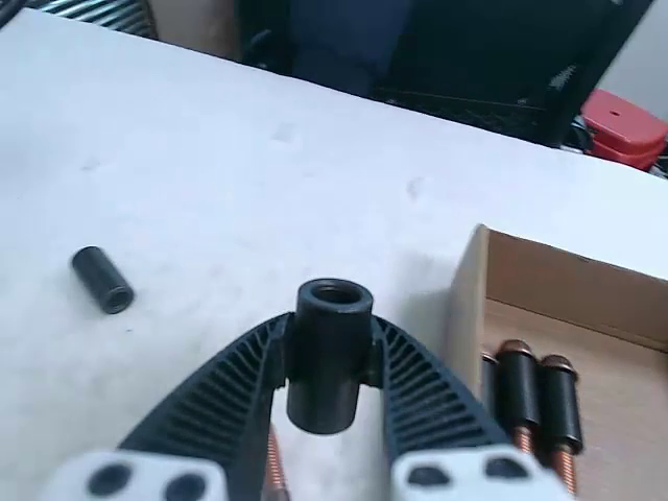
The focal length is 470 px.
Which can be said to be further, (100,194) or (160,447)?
(100,194)

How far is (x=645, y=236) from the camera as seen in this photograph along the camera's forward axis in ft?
1.211

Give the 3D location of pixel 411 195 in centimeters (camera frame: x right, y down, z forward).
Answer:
(5.1, -4.1, 35.4)

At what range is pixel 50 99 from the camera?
363 millimetres

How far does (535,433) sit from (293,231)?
0.178m

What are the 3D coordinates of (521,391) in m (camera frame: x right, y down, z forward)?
(0.086, 0.068, 0.228)

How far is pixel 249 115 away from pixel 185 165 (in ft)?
0.281

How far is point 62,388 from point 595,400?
0.263 m

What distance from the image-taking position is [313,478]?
20.8 centimetres

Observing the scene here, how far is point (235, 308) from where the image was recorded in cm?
25.5

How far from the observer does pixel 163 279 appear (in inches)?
10.28

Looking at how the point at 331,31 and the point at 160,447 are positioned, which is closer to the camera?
the point at 160,447

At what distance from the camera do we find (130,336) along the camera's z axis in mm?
233

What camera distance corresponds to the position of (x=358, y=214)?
0.329m

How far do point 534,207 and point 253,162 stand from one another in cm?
22.0

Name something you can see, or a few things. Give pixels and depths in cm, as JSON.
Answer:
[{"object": "loose black sleeve", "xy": [102, 280], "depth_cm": 23.9}]

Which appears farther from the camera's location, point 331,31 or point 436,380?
point 331,31

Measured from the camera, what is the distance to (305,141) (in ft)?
1.242
